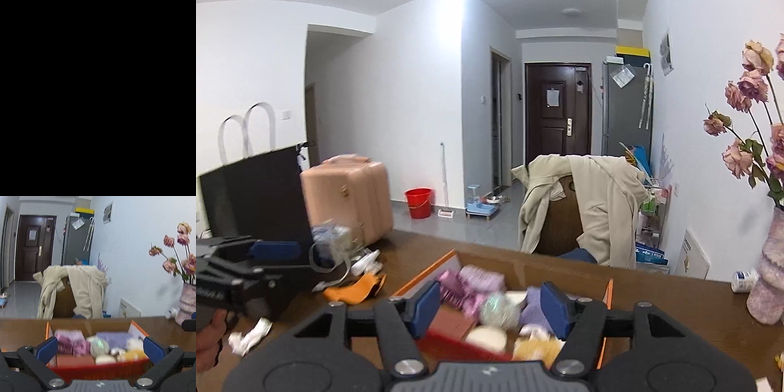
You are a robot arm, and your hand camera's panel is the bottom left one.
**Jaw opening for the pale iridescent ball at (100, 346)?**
About 56 millimeters

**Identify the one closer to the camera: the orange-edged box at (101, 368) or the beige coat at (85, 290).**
The orange-edged box

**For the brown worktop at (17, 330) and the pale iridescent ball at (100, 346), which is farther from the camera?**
The brown worktop

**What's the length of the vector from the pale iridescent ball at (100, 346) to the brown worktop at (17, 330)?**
About 348 millimeters

